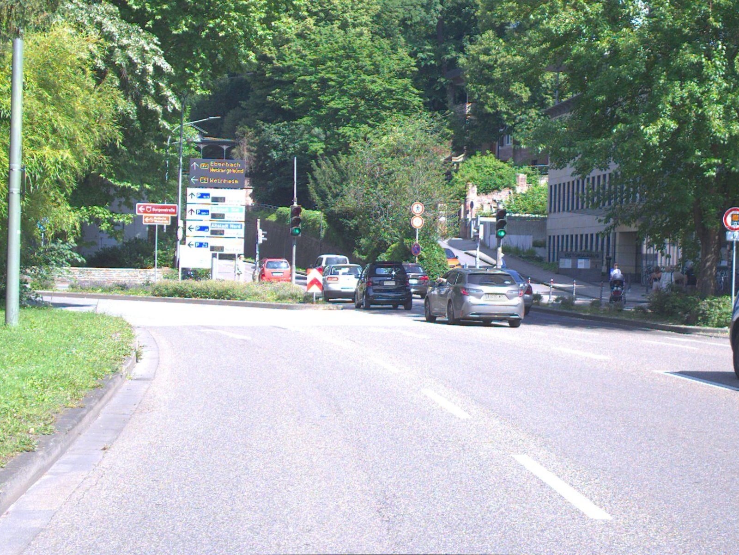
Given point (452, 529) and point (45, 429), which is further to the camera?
point (45, 429)

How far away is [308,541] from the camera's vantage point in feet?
27.7

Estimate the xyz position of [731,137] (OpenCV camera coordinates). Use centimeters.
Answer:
(844, -323, 3682)

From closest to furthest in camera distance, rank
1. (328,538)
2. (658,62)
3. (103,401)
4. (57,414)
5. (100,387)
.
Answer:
1. (328,538)
2. (57,414)
3. (103,401)
4. (100,387)
5. (658,62)

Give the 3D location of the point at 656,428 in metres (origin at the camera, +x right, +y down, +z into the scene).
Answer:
(2.58, 1.35, 14.23)

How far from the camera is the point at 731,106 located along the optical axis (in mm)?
37102

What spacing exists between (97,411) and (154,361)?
8.28m

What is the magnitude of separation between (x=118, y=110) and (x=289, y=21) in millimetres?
37937

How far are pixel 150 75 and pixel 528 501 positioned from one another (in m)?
36.4

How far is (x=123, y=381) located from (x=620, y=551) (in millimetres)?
9501

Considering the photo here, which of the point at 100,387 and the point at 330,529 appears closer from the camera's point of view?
the point at 330,529

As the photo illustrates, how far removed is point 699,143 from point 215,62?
122ft

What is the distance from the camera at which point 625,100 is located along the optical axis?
43234mm

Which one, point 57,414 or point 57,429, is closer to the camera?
point 57,429

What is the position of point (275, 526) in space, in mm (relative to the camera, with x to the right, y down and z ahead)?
(-531, 1389, 8902)

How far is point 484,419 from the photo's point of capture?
14908mm

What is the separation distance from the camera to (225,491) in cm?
1028

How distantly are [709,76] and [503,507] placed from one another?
102 ft

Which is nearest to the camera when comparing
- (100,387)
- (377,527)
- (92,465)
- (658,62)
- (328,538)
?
(328,538)

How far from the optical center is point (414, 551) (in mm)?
8240

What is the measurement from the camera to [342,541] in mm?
8493

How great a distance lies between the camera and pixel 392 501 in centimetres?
979

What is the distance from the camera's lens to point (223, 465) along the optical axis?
1156 cm
